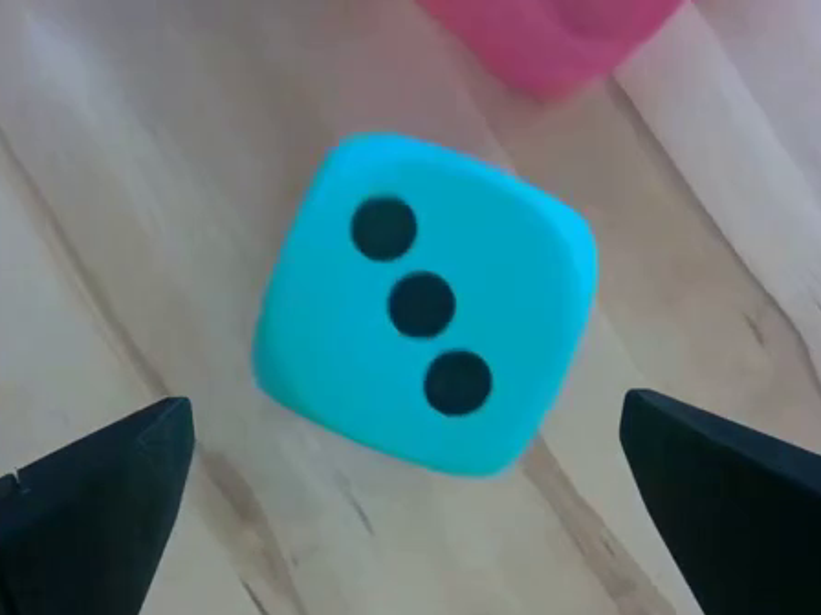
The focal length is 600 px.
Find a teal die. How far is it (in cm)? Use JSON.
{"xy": [422, 330], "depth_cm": 15.2}
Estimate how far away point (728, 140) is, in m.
0.222
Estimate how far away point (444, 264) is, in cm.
15.1
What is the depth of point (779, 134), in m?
0.220
